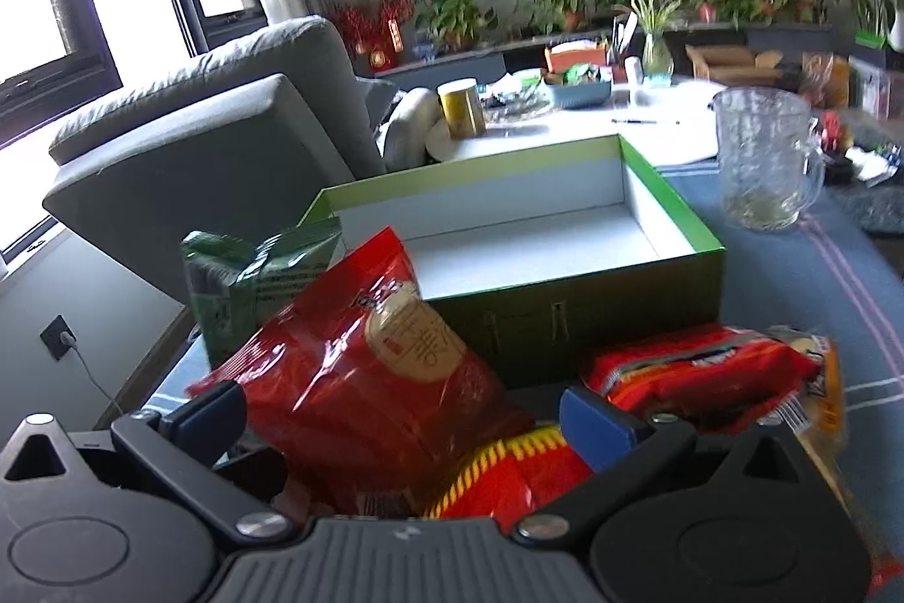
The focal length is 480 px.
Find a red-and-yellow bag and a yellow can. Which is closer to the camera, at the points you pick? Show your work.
Red-and-yellow bag: at (501, 476), depth ≈ 13.5 cm
Yellow can: at (462, 108), depth ≈ 95.1 cm
Compare the depths: 13.5 < 95.1
Closer to the camera: red-and-yellow bag
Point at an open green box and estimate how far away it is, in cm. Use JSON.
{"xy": [527, 244], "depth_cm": 37.8}
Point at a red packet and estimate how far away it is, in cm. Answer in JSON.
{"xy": [694, 373], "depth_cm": 15.6}
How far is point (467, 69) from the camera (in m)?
2.200
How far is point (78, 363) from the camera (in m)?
0.977
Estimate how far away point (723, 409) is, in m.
0.151
